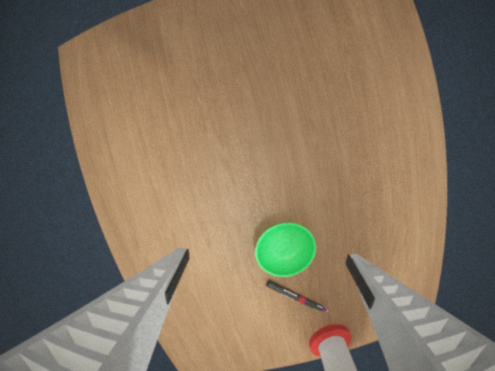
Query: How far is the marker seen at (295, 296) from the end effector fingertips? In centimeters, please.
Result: 31.9 cm
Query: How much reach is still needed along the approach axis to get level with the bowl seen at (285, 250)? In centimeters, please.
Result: 23.5 cm
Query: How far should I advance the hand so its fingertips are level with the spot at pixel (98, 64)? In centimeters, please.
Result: 23.6 cm
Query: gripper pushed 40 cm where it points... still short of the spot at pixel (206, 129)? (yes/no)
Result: no
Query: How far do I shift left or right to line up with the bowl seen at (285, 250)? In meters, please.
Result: 0.040 m to the right
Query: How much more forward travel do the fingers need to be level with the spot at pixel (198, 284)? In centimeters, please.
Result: 23.0 cm
